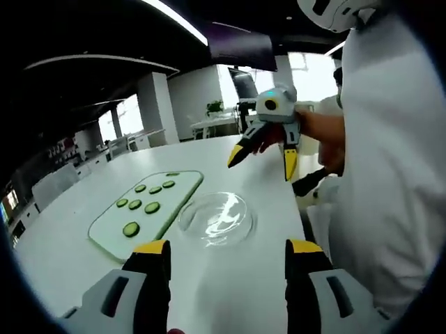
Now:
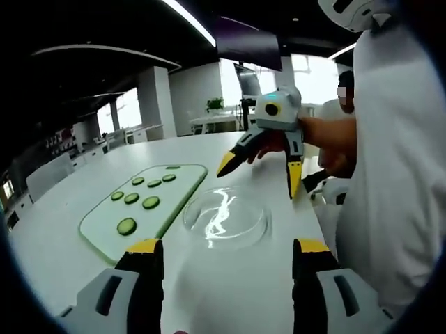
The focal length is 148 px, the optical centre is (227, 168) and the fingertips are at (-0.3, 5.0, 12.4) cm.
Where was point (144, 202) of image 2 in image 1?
[146, 207]
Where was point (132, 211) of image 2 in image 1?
[135, 216]
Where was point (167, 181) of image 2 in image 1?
[167, 187]
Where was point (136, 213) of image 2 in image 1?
[139, 217]
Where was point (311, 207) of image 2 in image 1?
[297, 207]
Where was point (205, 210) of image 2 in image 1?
[200, 212]
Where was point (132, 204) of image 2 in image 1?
[136, 209]
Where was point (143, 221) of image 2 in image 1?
[145, 224]
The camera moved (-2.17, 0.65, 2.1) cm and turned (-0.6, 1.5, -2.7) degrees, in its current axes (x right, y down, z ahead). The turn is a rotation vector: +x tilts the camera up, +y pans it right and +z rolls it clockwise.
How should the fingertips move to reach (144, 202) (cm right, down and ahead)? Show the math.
Same point in image 1: (146, 207)
Lens distortion: too large to triangulate
Estimated depth ~ 21.6 cm
Right of the camera ~ -14.0 cm
Down from the camera ~ 5.6 cm
Offset = (right, down, depth) - fingertips = (-14.0, 5.6, 21.6) - (-0.3, 5.0, 12.4) = (-13.7, 0.6, 9.2) cm
Between the fingers? no
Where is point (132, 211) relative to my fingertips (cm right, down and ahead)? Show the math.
Same point in image 1: (135, 216)
Lens distortion: too large to triangulate
Estimated depth ~ 20.0 cm
Right of the camera ~ -15.9 cm
Down from the camera ~ 7.1 cm
Offset = (right, down, depth) - fingertips = (-15.9, 7.1, 20.0) - (-0.3, 5.0, 12.4) = (-15.6, 2.1, 7.6) cm
Between the fingers? no
